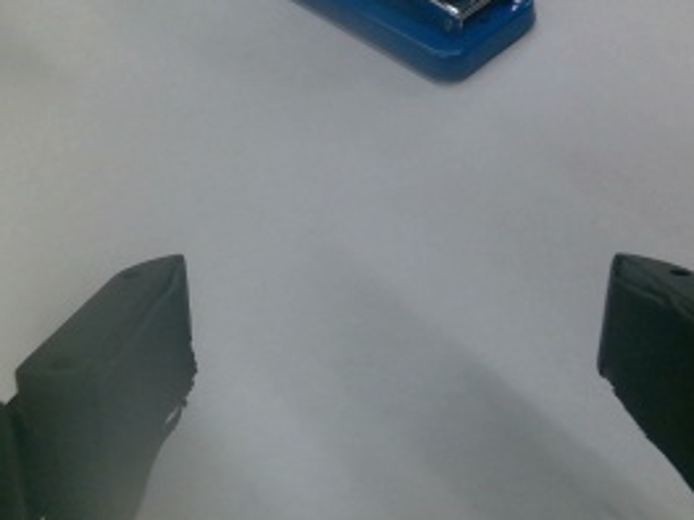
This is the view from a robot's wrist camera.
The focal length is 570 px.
Would you say the point at 495,229 lies more than 0.07 m from where the camera is? -> Yep
Would you say the point at 308,274 lies more than 0.07 m from where the camera is? -> Yep
Would you say the point at 682,508 lies more than 0.06 m from where the camera is? -> Yep
Would you say the point at 306,174 lies more than 0.1 m from where the camera is? -> Yep
Would you say the point at 227,429 lies more than 0.34 m from where the camera is? -> Nope
